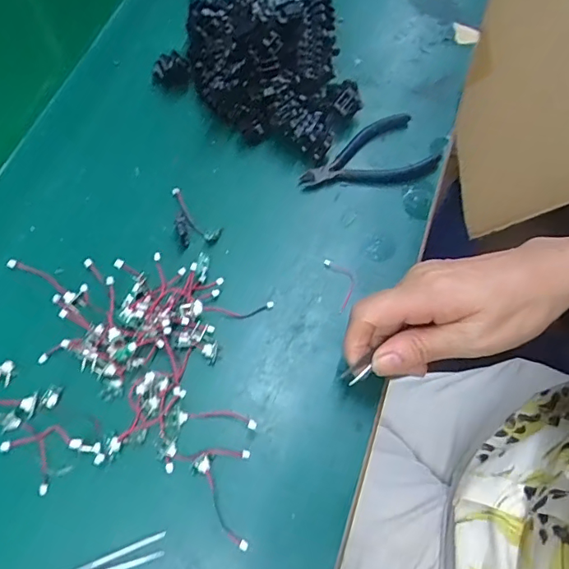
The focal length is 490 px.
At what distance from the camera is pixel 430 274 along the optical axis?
0.964ft

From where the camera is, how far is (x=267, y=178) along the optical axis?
16.30 inches

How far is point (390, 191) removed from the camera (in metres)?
0.425

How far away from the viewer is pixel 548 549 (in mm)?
327

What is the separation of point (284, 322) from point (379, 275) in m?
0.086

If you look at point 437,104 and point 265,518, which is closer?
point 265,518

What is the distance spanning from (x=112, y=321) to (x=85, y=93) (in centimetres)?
23.6

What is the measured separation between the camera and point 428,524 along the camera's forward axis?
45.4cm

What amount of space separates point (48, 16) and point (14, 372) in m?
1.279

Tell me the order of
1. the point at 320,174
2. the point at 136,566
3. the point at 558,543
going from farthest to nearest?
the point at 320,174 > the point at 558,543 > the point at 136,566

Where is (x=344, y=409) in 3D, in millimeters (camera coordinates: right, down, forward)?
(42, 86, 340)

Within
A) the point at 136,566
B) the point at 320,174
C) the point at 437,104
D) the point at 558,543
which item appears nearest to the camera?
the point at 136,566

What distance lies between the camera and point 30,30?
132.4 cm

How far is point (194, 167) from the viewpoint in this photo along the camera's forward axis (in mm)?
419

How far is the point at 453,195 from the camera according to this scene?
57.7 cm

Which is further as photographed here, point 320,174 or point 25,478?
point 320,174

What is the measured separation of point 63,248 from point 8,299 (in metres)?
0.054

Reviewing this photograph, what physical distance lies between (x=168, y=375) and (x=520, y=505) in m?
0.281

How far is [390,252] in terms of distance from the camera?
0.397 m

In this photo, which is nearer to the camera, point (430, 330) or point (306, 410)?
point (430, 330)

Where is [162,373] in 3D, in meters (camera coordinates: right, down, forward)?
(-0.083, 0.061, 0.336)

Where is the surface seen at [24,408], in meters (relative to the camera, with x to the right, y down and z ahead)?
(-0.172, 0.082, 0.326)

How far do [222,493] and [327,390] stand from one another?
97 mm
